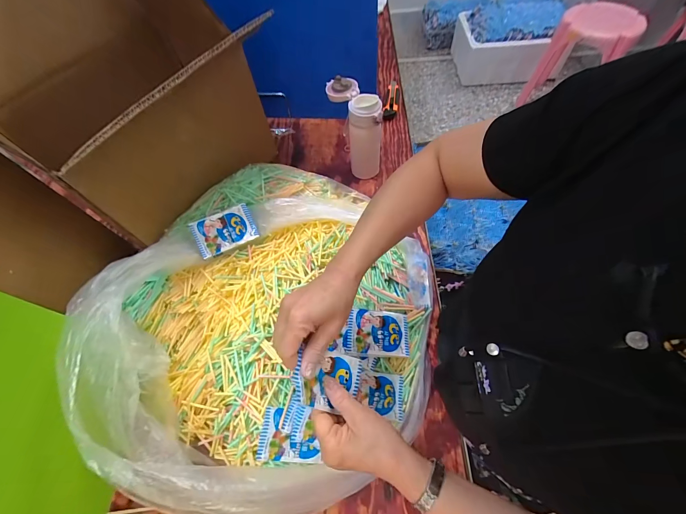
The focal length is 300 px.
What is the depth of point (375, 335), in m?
0.47
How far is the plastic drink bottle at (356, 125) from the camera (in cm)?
66.3
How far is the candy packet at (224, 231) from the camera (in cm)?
55.5
